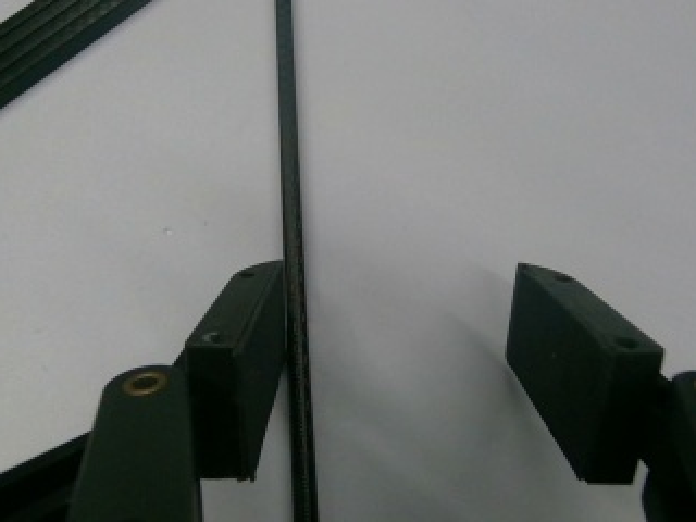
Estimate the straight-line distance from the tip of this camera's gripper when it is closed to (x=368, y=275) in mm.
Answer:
12

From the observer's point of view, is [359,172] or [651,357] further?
[359,172]

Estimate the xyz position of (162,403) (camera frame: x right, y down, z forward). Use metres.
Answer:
(-0.024, 0.018, 0.060)

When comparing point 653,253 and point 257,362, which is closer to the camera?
point 257,362

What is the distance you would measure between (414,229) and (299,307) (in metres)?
0.038

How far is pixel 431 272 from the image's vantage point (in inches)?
4.88

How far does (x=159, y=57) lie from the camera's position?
154 millimetres

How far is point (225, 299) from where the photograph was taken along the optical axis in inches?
3.15

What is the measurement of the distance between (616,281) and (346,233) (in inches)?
2.88

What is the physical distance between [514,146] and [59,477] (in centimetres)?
13.6

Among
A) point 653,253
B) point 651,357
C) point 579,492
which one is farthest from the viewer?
point 653,253

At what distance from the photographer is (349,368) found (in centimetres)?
11.2

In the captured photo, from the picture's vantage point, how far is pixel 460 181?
0.137 m

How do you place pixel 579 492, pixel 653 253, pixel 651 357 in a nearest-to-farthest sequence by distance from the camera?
1. pixel 651 357
2. pixel 579 492
3. pixel 653 253

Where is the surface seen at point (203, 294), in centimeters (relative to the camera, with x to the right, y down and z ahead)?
(-3.6, 0.8, 11.9)

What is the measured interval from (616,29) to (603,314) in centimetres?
14.6

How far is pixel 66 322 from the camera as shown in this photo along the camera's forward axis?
0.374ft

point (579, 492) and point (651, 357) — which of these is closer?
point (651, 357)

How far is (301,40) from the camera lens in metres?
0.161

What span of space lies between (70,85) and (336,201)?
0.304ft

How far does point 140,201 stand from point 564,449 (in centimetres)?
11.6

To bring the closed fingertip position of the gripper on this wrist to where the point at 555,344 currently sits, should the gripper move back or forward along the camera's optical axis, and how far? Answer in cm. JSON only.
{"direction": "back", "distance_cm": 3.5}

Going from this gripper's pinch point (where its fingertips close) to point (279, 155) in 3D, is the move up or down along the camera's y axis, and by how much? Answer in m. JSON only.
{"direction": "up", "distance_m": 0.037}

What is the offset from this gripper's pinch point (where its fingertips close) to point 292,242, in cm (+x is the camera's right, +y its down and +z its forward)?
(-2.4, -1.1, 1.3)

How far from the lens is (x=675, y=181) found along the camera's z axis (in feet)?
0.461

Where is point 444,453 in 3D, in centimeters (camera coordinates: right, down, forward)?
(2.2, 4.3, 10.5)

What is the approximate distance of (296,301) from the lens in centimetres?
11.8
